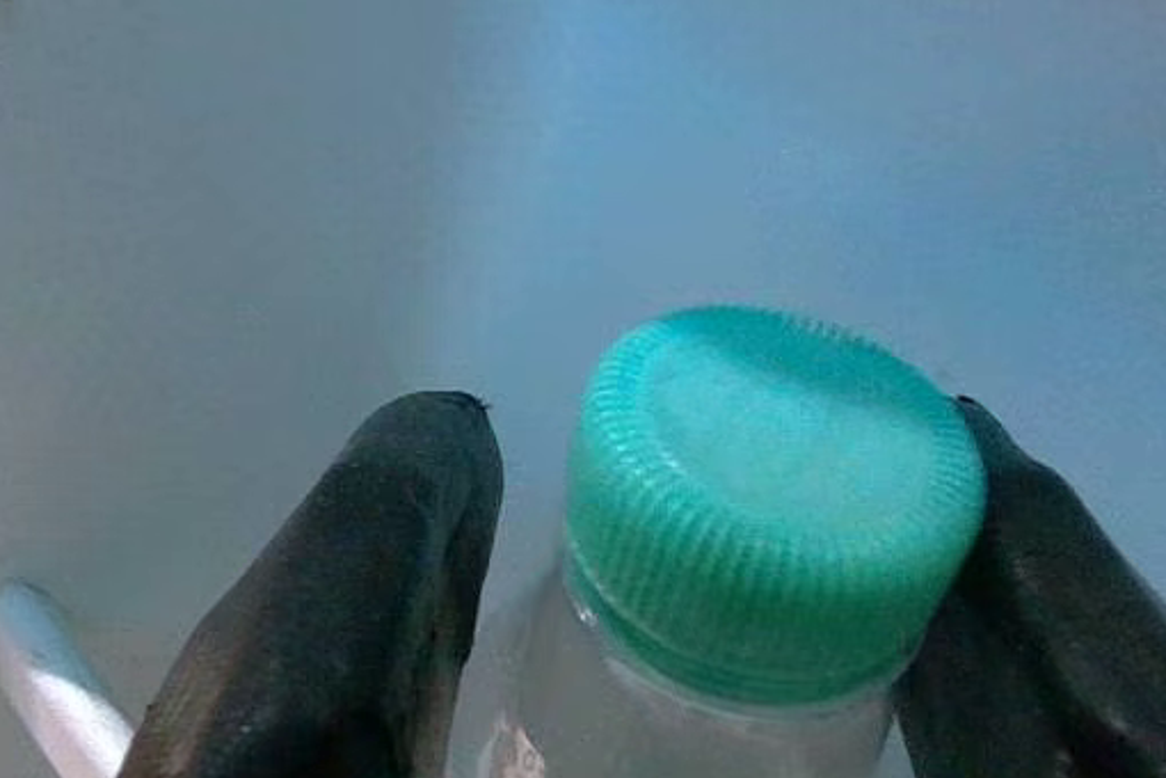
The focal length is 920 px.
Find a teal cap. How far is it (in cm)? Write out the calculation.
Pixel: (778, 483)
Opposite edges: (569, 461), (965, 555)
Apparent span = sqrt((965 - 569)^2 + (555 - 461)^2) = 407 px
Actual span: about 3.2 cm
Distance = focal length * actual span / apparent span = 920 * 3.2 / 407 = 7.2 cm
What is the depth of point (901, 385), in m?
0.078
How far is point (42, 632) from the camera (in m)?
0.145
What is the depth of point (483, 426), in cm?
8.7
